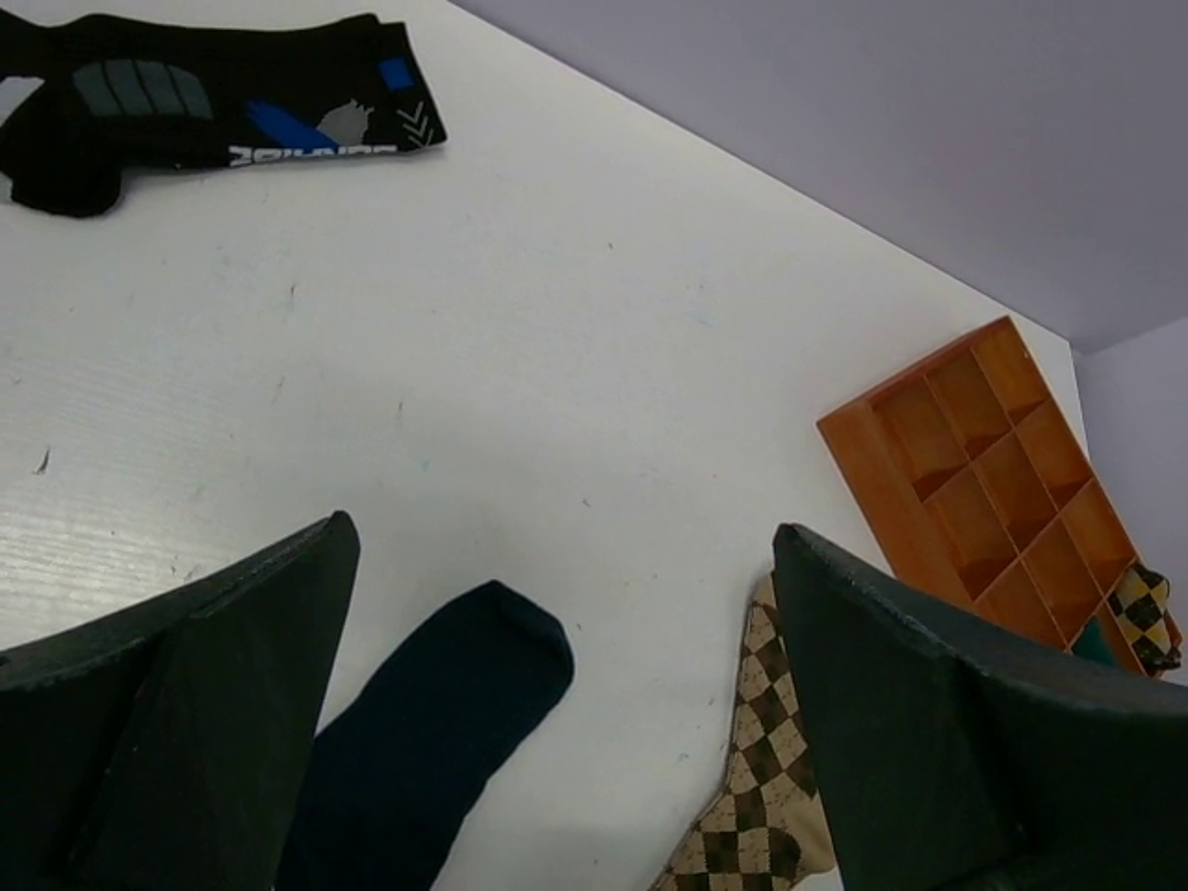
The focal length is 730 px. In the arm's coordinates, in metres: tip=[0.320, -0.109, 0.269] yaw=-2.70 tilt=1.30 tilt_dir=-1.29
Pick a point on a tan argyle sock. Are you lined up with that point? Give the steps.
Tan argyle sock: pixel (761, 836)
Where the gripper would land if lowered vertically: (315, 647)
Error right in the image ≈ 0.272 m
Error up in the image ≈ -0.094 m
Image right, in the arm's axes = (cos(yaw), sin(yaw)) = (cos(-2.70), sin(-2.70)) = (-0.904, -0.427)
Image up, in the arm's axes = (-sin(yaw), cos(yaw)) = (0.427, -0.904)
Move = error right × image right + error up × image up = 0.272 × (-0.904, -0.427) + (-0.094) × (0.427, -0.904) = (-0.286, -0.031) m
Target = tip + move = (0.320, -0.109) + (-0.286, -0.031) = (0.034, -0.140) m
Length of the move = √((-0.286)² + (-0.031)²) = 0.288 m
Lined up (within 0.02 m)? 0.288 ≥ 0.02, so no
